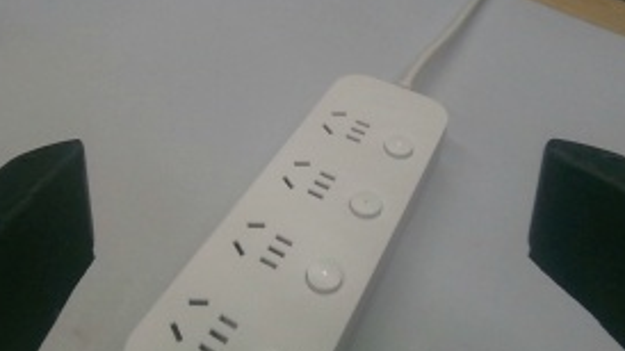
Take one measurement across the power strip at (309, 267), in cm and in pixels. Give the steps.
Physical size ≈ 6.7 cm
Endpoints: (235, 207), (357, 306)
Size in pixels = sqrt((357 - 235)^2 + (306 - 207)^2) = 157 px
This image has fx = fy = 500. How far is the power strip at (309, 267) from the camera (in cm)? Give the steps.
Depth = focal length * physical size / size in pixels = 500 * 6.7 / 157 = 21.3 cm
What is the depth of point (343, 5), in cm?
40.6
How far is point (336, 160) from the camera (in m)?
0.24
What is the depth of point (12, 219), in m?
0.07
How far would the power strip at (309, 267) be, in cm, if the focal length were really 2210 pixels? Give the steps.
Depth = focal length * physical size / size in pixels = 2210 * 6.7 / 157 = 94.3 cm
